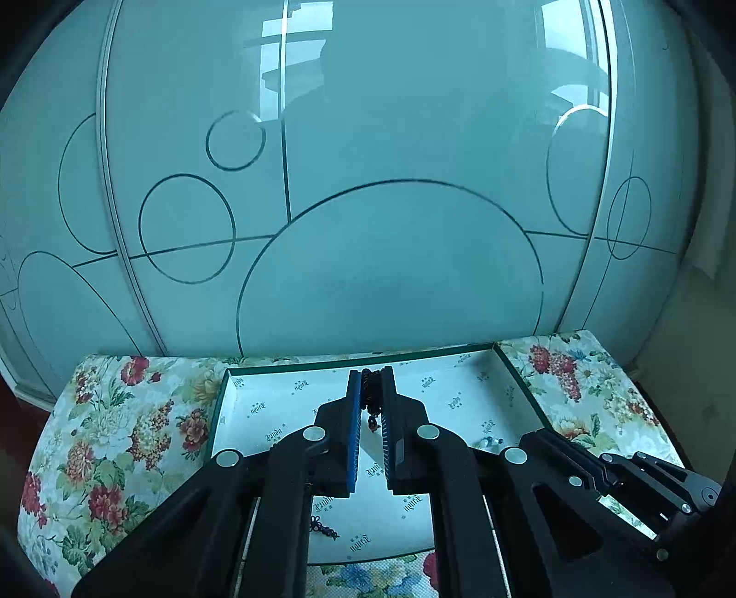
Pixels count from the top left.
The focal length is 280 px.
Which is farther from the spot the photo was taken from, the surface at (395, 399) or the surface at (562, 401)? Answer in JSON.
=> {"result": "surface at (562, 401)"}
From the camera, how far is the surface at (478, 136)? Give it in centimeters. Answer in JSON.
=> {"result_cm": 26.9}
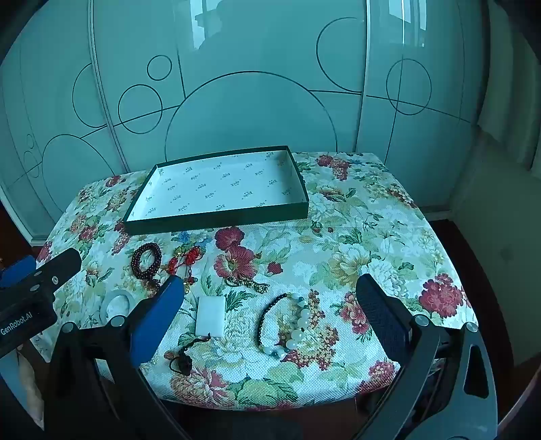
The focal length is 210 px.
Which is farther from the spot the photo was taken from, the surface at (423, 285) or the surface at (333, 167)? Answer in JSON.
=> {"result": "surface at (333, 167)"}
From the camera, how far is the surface at (117, 332)? Give it in centimeters. Answer in JSON.
=> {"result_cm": 5.3}
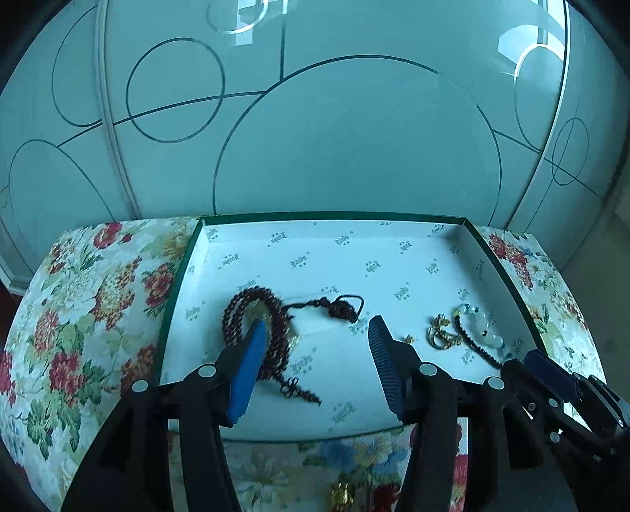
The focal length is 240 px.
Which is farther from the spot the photo was taken from, the surface at (349, 128) or the surface at (430, 366)? Answer in JSON.
=> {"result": "surface at (349, 128)"}
From the camera, how far is the surface at (511, 184)? Give it in centimeters. Answer in JSON.
=> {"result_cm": 32.6}
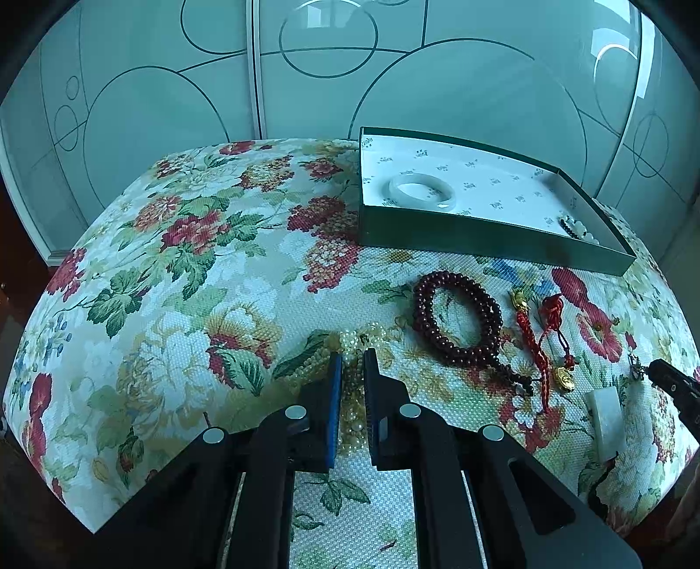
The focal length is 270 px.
Which is farther from the spot the photo was taken from, the surface at (285, 98) or the surface at (363, 331)? Answer in JSON.
=> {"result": "surface at (285, 98)"}
From the camera, how far is the surface at (312, 265)? Give it in centimeters. Answer in JSON.
=> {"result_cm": 18.4}
